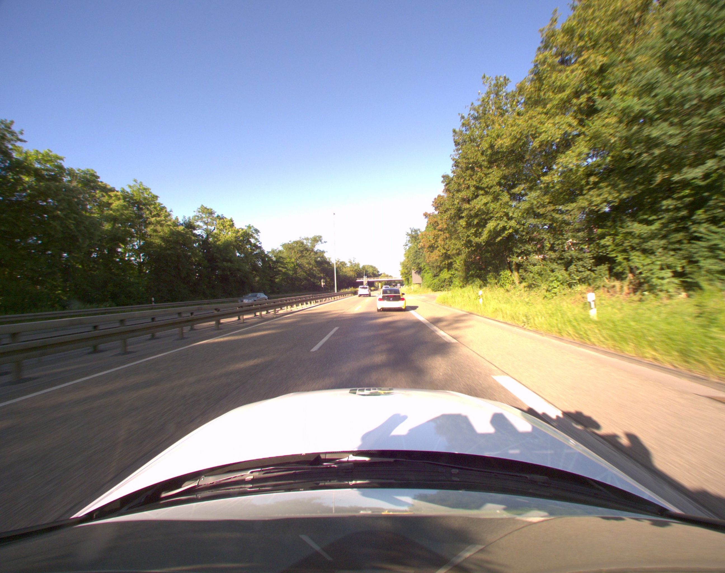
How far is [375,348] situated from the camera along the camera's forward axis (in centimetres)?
690

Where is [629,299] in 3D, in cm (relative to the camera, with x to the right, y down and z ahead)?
(894, 50, 927)

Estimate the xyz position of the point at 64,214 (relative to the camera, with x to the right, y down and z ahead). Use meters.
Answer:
(-20.06, -4.59, 17.94)

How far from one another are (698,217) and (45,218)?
1289 inches

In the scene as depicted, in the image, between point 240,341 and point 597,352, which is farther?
point 240,341

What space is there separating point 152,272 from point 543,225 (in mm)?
34775

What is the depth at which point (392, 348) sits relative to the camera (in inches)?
266

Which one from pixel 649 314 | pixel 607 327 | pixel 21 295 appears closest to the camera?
pixel 607 327

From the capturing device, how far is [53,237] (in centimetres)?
1850

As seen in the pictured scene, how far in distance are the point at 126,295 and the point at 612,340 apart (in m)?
33.6

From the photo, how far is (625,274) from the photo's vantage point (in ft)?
32.2

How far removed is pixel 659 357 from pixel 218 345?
32.3 ft

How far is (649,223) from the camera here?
9.29m

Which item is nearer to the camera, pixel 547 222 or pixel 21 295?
pixel 21 295

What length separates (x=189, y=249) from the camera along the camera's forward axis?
29.4 meters

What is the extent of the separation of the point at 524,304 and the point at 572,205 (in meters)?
4.12

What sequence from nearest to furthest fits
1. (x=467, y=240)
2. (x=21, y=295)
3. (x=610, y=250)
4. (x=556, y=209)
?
(x=21, y=295)
(x=610, y=250)
(x=556, y=209)
(x=467, y=240)

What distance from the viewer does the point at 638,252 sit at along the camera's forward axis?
9.59 m

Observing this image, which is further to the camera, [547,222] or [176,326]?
[547,222]

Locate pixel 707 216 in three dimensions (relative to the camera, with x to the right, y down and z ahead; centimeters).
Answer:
(928, -185, 740)

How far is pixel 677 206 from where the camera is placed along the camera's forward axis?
8.72 metres

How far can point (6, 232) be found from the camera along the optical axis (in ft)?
57.3

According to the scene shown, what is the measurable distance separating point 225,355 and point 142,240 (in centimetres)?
3218
